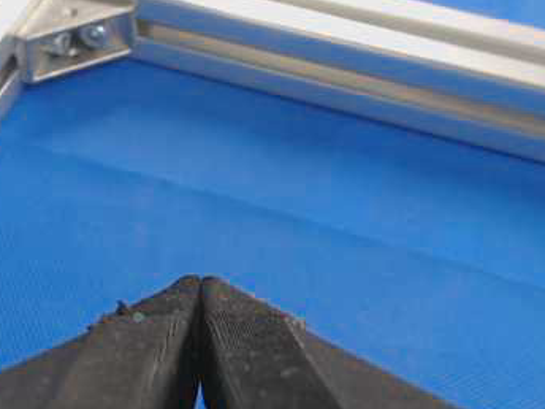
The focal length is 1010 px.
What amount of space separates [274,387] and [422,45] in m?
0.230

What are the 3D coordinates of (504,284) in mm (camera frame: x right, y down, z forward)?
(64, 22, 284)

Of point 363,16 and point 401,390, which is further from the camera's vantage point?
point 363,16

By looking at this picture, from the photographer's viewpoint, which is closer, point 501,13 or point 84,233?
point 84,233

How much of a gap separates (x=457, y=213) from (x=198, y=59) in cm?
9.7

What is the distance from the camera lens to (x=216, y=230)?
289 millimetres

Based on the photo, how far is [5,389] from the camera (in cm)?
9.0

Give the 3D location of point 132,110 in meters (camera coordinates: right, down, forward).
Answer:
(-0.045, -0.030, 0.323)

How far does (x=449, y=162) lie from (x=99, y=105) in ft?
0.366

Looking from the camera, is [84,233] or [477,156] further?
[477,156]

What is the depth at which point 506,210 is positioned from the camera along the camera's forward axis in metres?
0.304

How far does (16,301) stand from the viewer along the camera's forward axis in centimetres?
26.6

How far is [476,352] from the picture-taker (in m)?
0.266

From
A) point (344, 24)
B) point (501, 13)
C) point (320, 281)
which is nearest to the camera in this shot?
point (320, 281)

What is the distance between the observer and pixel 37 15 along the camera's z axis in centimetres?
32.2

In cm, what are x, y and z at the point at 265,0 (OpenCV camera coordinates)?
(-0.2, -6.4, 32.1)

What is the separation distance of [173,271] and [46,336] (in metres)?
0.040

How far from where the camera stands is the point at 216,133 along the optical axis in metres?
0.318

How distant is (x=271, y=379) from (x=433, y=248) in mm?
201

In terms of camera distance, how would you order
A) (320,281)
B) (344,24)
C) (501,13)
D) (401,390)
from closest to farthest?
(401,390)
(320,281)
(344,24)
(501,13)

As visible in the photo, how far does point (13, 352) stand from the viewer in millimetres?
254

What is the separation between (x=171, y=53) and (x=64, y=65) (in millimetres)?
35

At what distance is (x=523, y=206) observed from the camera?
30.5cm
